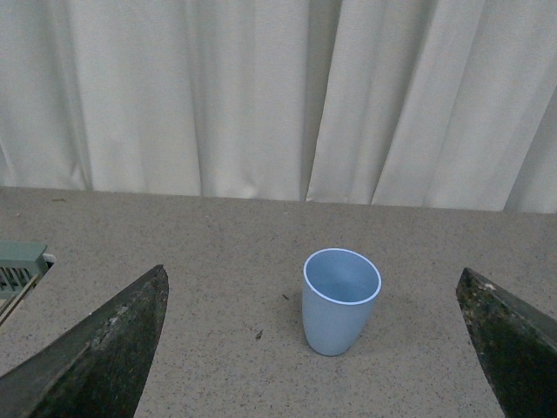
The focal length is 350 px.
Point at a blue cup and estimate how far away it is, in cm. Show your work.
Position in the image: (343, 280)
Edges: (338, 353), (343, 249)
Span in pixels = √((343 - 338)² + (353 - 249)²) = 104 px
Actual span ≈ 11.3 cm
Depth = focal length · actual span / span in pixels = 350 · 11.3 / 104 = 38.0 cm
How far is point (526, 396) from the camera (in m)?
0.07
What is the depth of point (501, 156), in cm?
61.2
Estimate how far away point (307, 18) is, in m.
0.50
